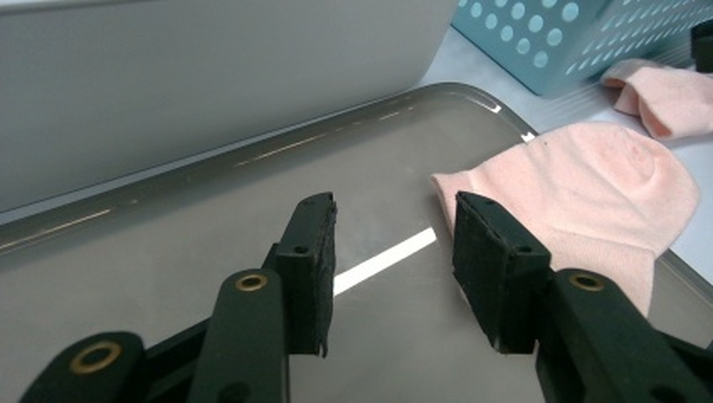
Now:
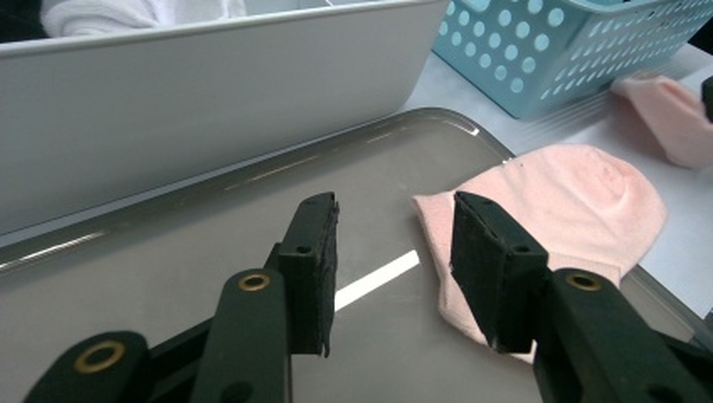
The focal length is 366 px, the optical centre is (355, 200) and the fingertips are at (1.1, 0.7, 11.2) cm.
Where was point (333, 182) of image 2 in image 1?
[348, 159]
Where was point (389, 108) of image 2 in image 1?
[405, 83]
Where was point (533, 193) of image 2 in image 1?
[558, 173]
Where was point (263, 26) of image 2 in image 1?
out of view
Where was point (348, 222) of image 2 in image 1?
[365, 200]
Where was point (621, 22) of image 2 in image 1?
out of view
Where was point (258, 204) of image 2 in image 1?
[269, 181]
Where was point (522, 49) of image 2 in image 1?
[548, 20]
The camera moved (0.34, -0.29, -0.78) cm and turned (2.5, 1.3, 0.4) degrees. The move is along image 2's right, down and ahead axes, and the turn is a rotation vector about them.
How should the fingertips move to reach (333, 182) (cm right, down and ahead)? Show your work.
Same point in image 1: (348, 159)
Lens distortion: small
With the camera's turn undone = (348, 159) rotated by (-2.5, -1.3, -0.4) degrees = (340, 175)
Disparity in x = 340 − 333 = 7 px, too small to triangulate
Depth by eye ≈ 18.7 cm
Right of the camera = (x − centre x) × depth ÷ focal length = (333 − 355) × 18.7 ÷ 366 = -1.1 cm
Down from the camera = (y − centre y) × depth ÷ focal length = (182 − 200) × 18.7 ÷ 366 = -0.9 cm
From the fingertips = (right, down, depth) − fingertips = (-1.1, -0.9, 18.7) − (1.1, 0.7, 11.2) = (-2.2, -1.6, 7.5) cm
If I closed now, would that point be between the fingertips? no
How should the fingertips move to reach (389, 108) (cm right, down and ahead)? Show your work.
Same point in image 1: (405, 83)
Lens distortion: small
With the camera's turn undone = (405, 83) rotated by (-2.5, -1.3, -0.4) degrees = (395, 100)
Disparity in y = 100 − 108 = -8 px, too small to triangulate
Depth by eye ≈ 22.1 cm
Right of the camera = (x − centre x) × depth ÷ focal length = (389 − 355) × 22.1 ÷ 366 = 2.1 cm
Down from the camera = (y − centre y) × depth ÷ focal length = (108 − 200) × 22.1 ÷ 366 = -5.6 cm
From the fingertips = (right, down, depth) − fingertips = (2.1, -5.6, 22.1) − (1.1, 0.7, 11.2) = (1.0, -6.3, 10.9) cm
If I closed now, would that point be between the fingertips? no
